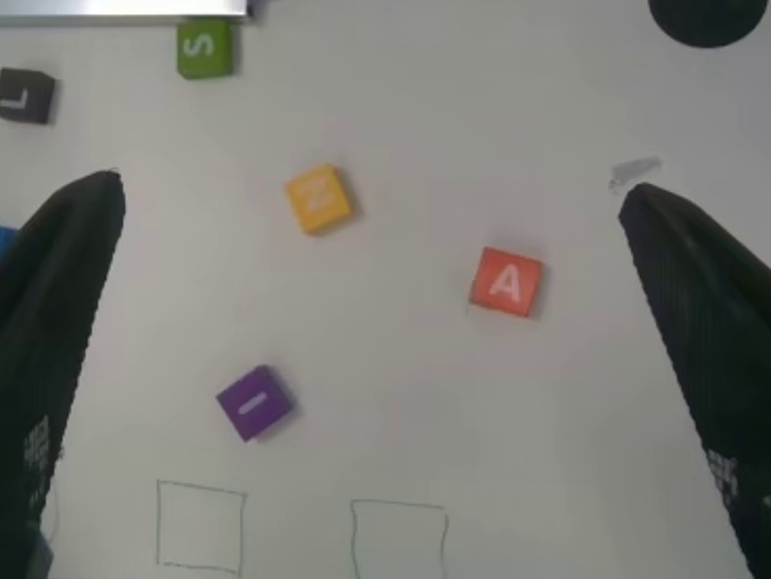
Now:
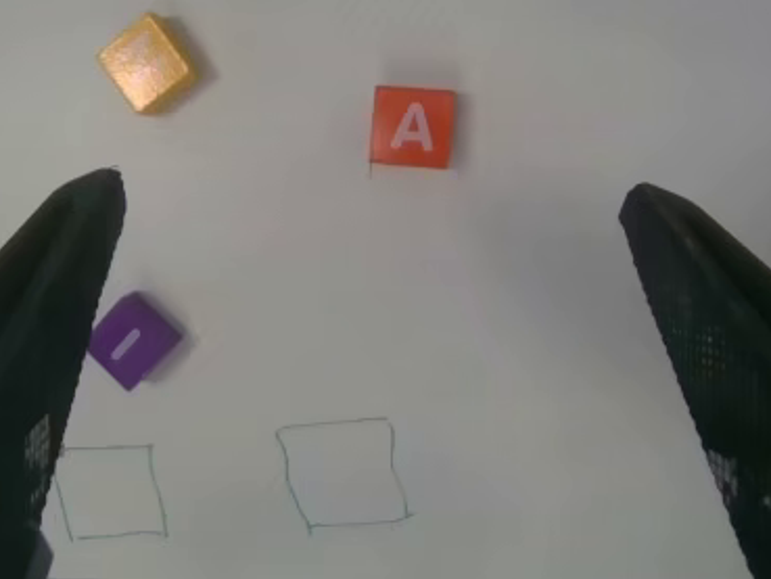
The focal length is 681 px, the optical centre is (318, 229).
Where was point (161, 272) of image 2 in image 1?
[290, 354]
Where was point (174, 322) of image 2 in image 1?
[288, 394]
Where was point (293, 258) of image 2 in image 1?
[394, 363]
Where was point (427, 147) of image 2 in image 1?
[515, 298]
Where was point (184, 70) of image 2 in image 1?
[345, 207]
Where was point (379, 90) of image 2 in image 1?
[486, 250]
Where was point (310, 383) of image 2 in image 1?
[388, 466]
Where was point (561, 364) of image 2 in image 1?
[592, 491]
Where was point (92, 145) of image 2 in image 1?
[260, 249]
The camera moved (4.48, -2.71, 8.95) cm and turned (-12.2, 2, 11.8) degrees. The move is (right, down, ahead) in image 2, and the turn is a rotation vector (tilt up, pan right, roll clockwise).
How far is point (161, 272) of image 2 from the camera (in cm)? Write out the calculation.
In image 1: (290, 354)
Lens distortion: small
With the camera's turn undone = (290, 354) rotated by (12.2, -2, -11.8) degrees = (278, 214)
Shift in x = 278 - 161 = 117 px
Pixels from centre = 278 - 318 = -40 px
Depth = (focal length · move right - pixels from centre · move ahead) / shift = (681 · 4.48 - (-40) · 8.95) / 117 = (3050.88 - (-358)) / 117 = 3408.88 / 117 = 29.1 cm
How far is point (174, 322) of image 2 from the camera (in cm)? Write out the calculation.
In image 1: (288, 394)
Lens distortion: small
With the camera's turn undone = (288, 394) rotated by (12.2, -2, -11.8) degrees = (284, 252)
Shift in x = 284 - 174 = 110 px
Pixels from centre = 284 - 318 = -34 px
Depth = (focal length · move right - pixels from centre · move ahead) / shift = (681 · 4.48 - (-34) · 8.95) / 110 = (3050.88 - (-304.3)) / 110 = 3355.18 / 110 = 30.5 cm
